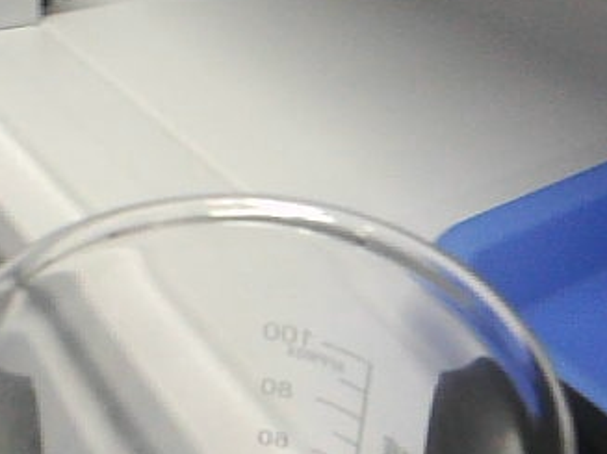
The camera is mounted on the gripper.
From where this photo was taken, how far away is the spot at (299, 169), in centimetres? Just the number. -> 40.0
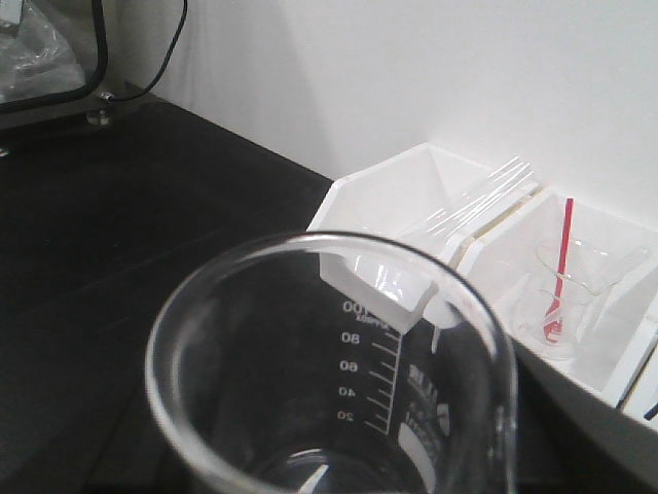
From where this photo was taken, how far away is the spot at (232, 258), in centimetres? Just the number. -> 10.8
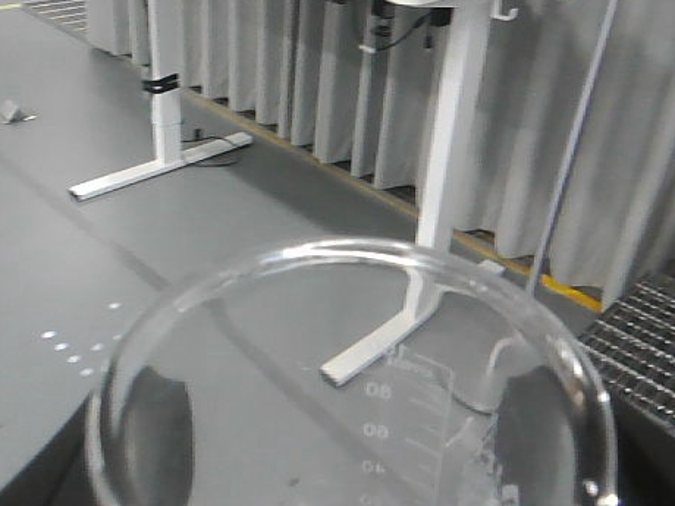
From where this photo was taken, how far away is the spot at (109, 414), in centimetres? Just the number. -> 9.8
